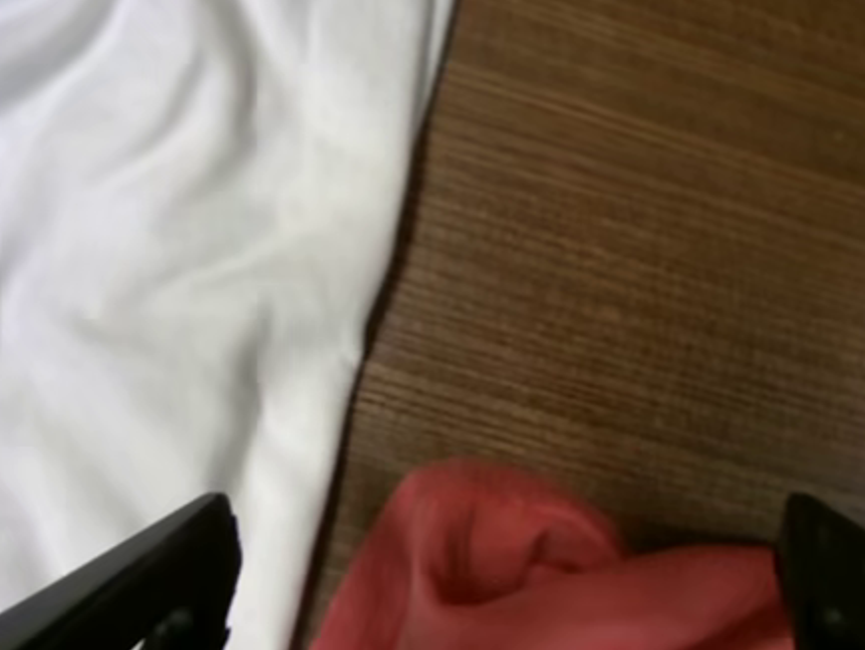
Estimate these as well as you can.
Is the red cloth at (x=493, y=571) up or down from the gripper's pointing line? down
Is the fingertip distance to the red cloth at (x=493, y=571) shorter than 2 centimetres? no
